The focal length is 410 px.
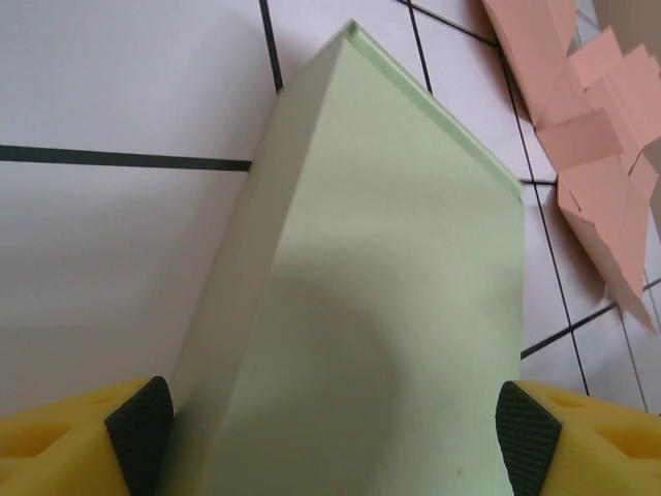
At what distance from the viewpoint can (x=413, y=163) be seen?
0.13 metres

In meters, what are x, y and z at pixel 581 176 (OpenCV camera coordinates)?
(0.207, -0.060, 0.330)

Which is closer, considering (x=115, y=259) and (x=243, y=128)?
(x=115, y=259)

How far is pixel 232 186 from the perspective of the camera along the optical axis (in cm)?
13.2

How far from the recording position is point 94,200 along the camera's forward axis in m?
0.11

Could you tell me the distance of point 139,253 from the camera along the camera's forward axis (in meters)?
0.11

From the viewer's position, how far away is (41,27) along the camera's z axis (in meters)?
0.11

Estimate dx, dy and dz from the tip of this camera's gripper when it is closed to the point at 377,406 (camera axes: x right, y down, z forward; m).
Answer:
(0.010, 0.003, 0.003)

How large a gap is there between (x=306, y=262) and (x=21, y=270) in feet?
0.21

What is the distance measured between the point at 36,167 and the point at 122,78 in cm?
3.6

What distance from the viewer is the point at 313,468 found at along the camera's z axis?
0.08 m

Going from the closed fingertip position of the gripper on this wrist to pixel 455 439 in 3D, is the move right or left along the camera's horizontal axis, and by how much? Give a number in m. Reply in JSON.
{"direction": "right", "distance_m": 0.034}

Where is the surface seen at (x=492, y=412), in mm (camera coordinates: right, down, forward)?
(52, 51, 128)

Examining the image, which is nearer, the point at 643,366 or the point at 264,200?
the point at 264,200

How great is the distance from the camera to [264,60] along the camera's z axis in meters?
0.15

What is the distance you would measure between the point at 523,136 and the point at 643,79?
0.24 meters

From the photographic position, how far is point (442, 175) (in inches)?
5.36

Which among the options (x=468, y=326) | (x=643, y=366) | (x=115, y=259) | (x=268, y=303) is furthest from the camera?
(x=643, y=366)

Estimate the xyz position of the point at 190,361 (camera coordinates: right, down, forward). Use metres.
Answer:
(-0.034, 0.028, 0.102)

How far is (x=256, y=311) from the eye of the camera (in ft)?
0.27

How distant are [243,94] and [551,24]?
34.4 centimetres

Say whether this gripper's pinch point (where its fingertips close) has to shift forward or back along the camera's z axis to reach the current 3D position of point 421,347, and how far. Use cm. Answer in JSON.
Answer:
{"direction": "forward", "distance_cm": 1.8}

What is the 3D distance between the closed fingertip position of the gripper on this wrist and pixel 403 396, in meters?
0.02

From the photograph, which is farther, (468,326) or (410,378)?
(468,326)

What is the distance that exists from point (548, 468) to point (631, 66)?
47.9cm

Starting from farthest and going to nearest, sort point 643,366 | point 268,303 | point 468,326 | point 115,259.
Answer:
point 643,366
point 468,326
point 115,259
point 268,303

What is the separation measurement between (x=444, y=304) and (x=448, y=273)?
0.034ft
